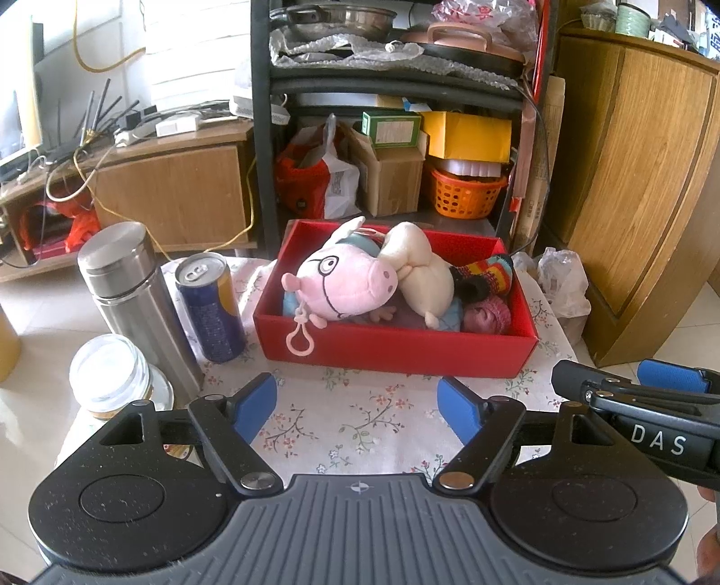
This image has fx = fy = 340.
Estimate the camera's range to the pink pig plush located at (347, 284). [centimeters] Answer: Around 27.4 centimetres
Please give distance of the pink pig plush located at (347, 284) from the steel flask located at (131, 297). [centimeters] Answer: Around 17.2 centimetres
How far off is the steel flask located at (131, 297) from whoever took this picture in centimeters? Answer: Around 20.8 centimetres
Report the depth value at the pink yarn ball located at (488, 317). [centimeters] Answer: Around 35.5 centimetres
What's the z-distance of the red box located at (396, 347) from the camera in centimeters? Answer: Around 32.3 centimetres
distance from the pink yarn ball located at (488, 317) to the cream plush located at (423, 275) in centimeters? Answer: Around 9.9 centimetres
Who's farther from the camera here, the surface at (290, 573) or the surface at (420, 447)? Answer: The surface at (420, 447)
